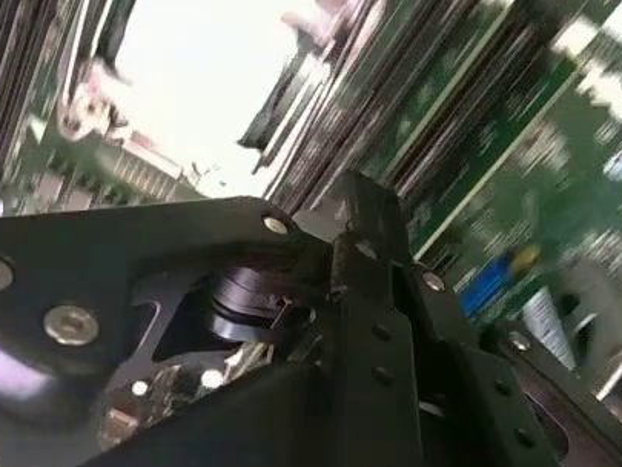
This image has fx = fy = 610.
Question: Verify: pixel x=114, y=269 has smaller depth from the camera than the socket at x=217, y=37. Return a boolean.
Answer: True

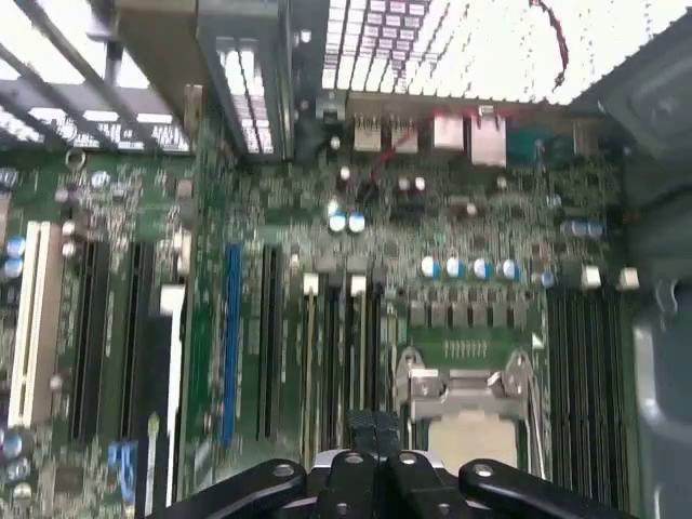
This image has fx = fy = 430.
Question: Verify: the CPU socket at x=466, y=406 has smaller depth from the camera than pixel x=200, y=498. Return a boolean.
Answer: False

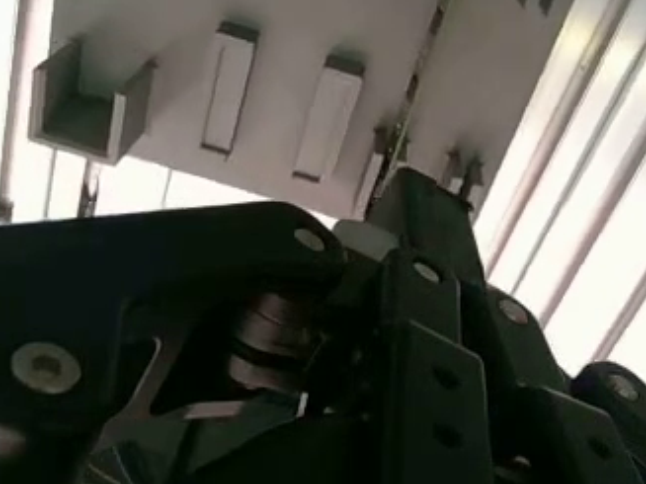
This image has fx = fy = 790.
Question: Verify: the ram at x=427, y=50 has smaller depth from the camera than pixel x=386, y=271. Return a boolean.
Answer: False

